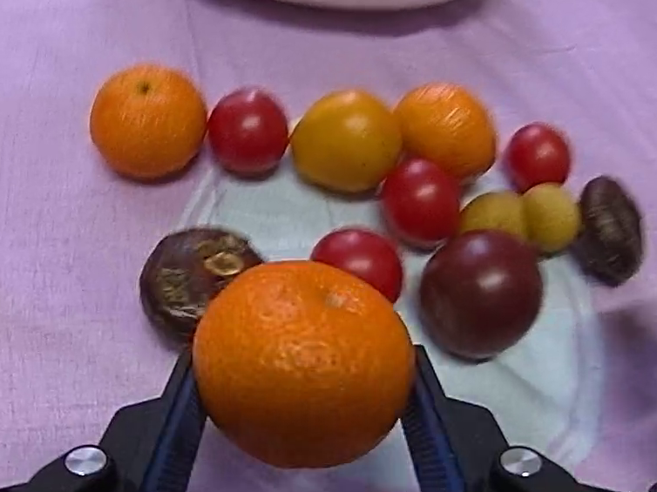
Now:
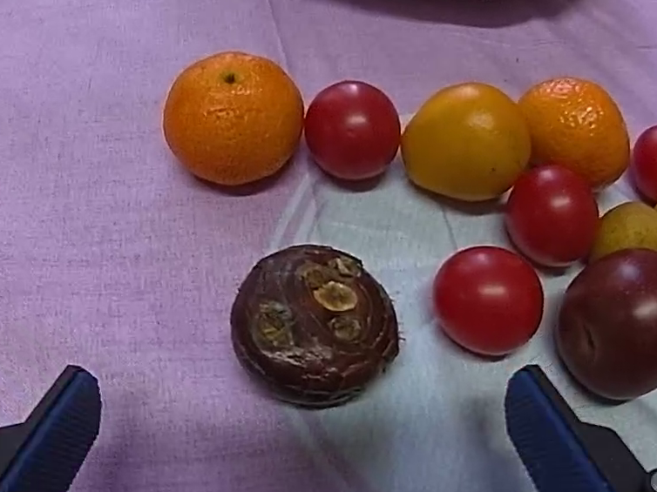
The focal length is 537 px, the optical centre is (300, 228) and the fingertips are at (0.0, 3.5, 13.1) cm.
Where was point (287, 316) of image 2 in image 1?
[182, 278]
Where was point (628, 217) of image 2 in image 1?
[491, 203]
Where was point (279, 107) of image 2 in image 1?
[184, 113]
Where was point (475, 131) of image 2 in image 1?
[349, 132]
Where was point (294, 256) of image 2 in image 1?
[193, 235]
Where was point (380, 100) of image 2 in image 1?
[271, 106]
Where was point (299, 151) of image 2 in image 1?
[203, 150]
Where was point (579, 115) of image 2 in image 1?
[446, 116]
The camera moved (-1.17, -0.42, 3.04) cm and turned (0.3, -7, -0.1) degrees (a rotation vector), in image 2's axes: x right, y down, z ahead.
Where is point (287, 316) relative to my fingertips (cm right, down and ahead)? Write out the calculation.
In image 1: (182, 278)
Lens distortion: too large to triangulate
Estimated depth ≈ 12.1 cm
Right of the camera = (x - centre x) · depth / focal length = (287 - 300) · 12.1 / 537 = -0.3 cm
Down from the camera = (y - centre y) · depth / focal length = (316 - 228) · 12.1 / 537 = 2.0 cm
From the fingertips = (right, down, depth) - fingertips = (-0.3, 2.0, 12.1) - (0.0, 3.5, 13.1) = (-0.3, -1.5, -1.0) cm
Between the fingers? maybe
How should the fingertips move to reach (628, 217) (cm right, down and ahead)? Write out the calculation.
In image 1: (491, 203)
Lens distortion: too large to triangulate
Estimated depth ≈ 14.2 cm
Right of the camera ≈ 10.0 cm
Down from the camera ≈ -0.4 cm
From the fingertips = (right, down, depth) - fingertips = (10.0, -0.4, 14.2) - (0.0, 3.5, 13.1) = (10.0, -3.9, 1.1) cm
Between the fingers? no
